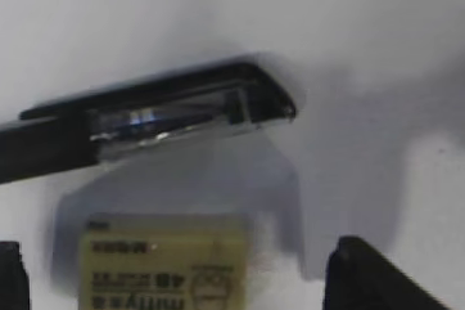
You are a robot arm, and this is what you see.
jaw tip to the eraser at x=166, y=277 distance ... 4 millimeters
